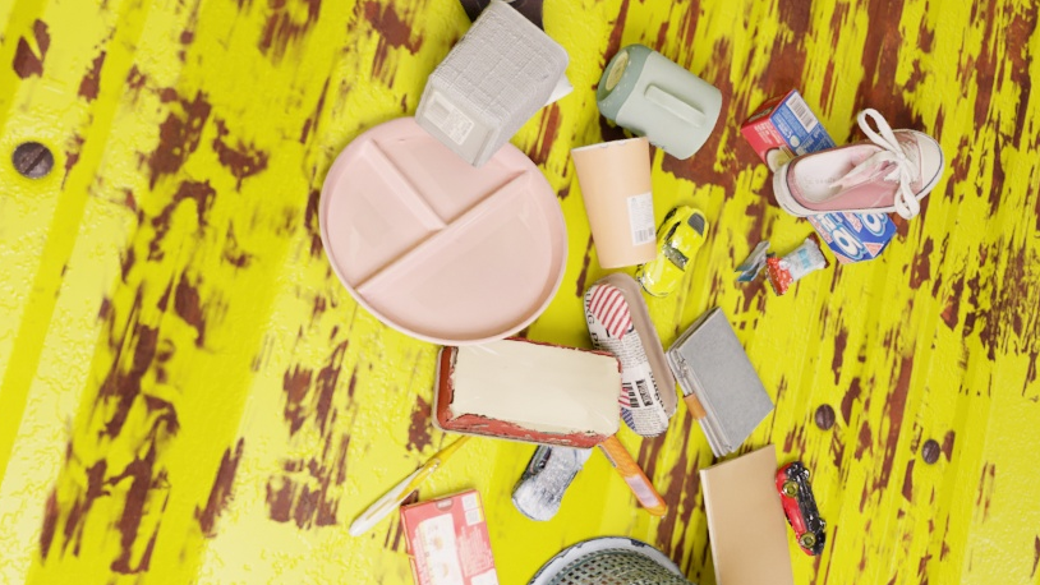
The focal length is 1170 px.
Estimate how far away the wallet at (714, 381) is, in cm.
123.6
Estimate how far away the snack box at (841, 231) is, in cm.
130.3
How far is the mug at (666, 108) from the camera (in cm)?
117.3
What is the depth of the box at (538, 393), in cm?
109.4
